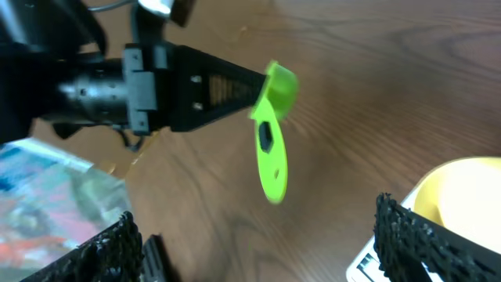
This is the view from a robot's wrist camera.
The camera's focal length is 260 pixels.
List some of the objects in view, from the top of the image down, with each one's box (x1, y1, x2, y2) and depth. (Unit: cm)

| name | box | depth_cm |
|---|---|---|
| black plastic object | [169, 46, 265, 132] | 20.2 |
| yellow bowl | [414, 157, 501, 254] | 26.2 |

